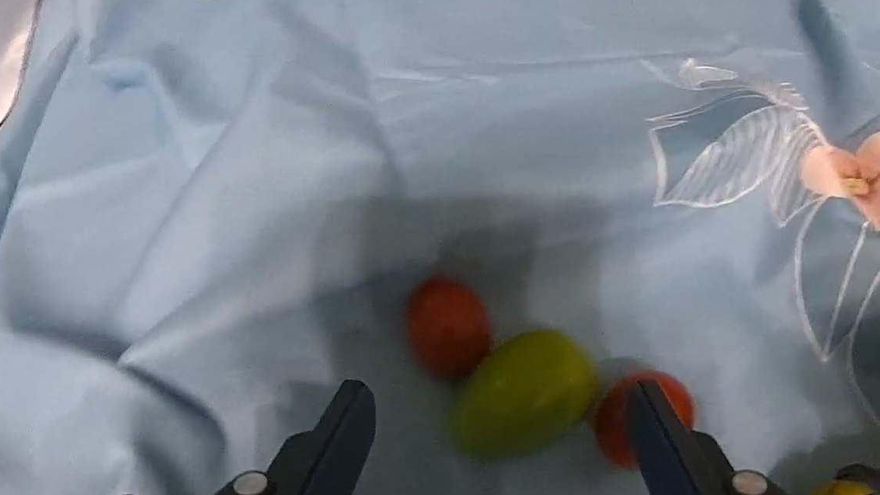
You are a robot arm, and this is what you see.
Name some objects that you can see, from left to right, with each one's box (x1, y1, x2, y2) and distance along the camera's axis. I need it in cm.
- red tomato: [407, 277, 492, 379]; 13.7 cm
- green fruit: [453, 330, 597, 457]; 12.3 cm
- red tomato: [593, 370, 695, 469]; 13.5 cm

